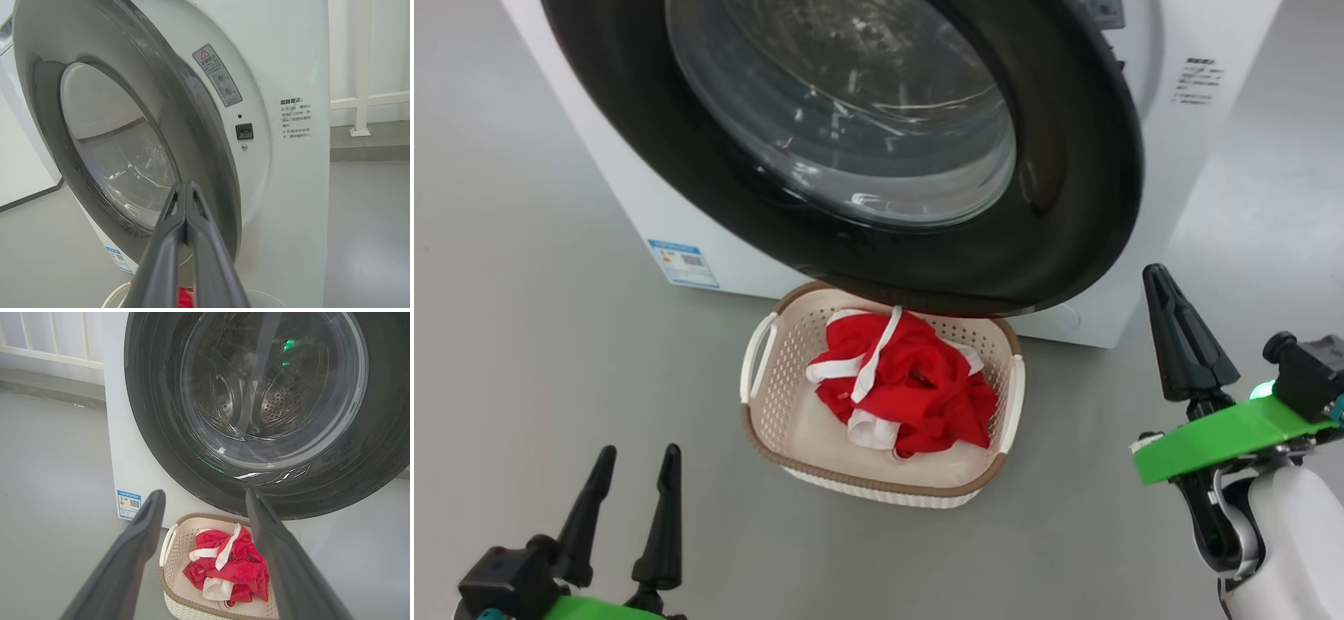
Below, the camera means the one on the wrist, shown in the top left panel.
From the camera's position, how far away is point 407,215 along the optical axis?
642 millimetres

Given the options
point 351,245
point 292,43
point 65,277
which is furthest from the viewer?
point 65,277

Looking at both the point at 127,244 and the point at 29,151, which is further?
the point at 29,151

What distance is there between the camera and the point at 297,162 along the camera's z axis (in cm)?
26.3

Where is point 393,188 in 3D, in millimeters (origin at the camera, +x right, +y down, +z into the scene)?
(610, 110, 745)

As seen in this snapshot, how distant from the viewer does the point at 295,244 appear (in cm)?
32.2

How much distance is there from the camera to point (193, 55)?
0.851 feet

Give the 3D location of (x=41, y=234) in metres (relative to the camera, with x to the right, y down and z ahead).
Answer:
(-0.818, 0.404, 0.944)

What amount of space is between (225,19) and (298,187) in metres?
0.211

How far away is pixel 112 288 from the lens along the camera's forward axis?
61.6 cm

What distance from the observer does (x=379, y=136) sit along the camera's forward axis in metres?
0.915

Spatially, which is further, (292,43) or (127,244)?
(127,244)

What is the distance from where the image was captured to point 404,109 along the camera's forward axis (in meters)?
0.962

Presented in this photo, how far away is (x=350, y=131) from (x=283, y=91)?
897 millimetres

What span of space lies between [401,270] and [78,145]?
0.776 meters

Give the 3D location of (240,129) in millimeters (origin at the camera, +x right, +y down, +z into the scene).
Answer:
(45, -32, 286)

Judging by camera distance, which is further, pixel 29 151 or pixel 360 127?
pixel 29 151

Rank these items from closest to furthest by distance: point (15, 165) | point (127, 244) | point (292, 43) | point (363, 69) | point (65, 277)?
1. point (292, 43)
2. point (127, 244)
3. point (65, 277)
4. point (363, 69)
5. point (15, 165)

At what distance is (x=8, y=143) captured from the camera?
4.284ft

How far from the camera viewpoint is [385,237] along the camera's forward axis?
23.79 inches

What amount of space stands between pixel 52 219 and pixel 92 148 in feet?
3.132

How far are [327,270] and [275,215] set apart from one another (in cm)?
37.7

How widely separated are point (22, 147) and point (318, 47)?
6.041 feet
